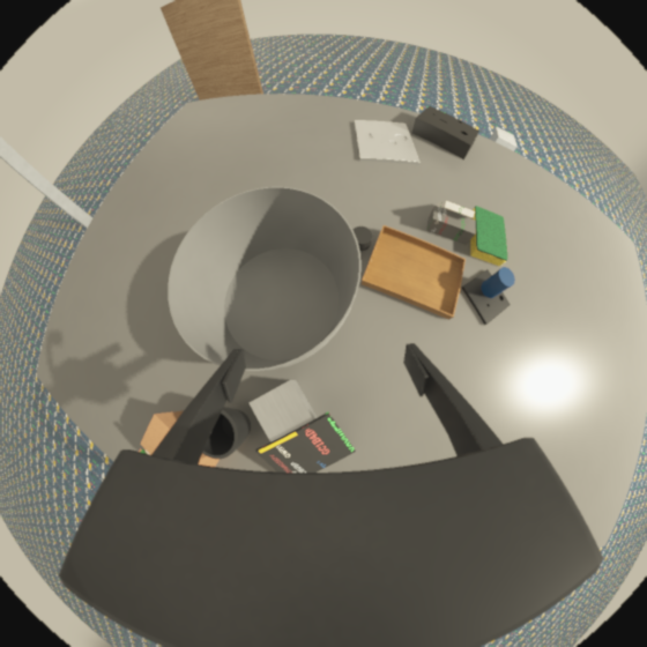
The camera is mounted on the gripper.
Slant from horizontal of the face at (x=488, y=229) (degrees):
0
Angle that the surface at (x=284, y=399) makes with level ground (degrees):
0
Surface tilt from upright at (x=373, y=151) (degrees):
89
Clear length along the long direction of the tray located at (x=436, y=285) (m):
0.15
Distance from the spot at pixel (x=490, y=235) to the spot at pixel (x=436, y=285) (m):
0.16
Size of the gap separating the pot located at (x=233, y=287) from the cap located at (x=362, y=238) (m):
0.05
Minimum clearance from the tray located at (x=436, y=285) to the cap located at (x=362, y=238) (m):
0.01
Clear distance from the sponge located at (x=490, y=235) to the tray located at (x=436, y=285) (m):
0.03
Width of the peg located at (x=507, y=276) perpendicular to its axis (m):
0.03
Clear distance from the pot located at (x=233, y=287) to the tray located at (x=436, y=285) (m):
0.03
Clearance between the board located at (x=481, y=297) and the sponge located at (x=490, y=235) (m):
0.02
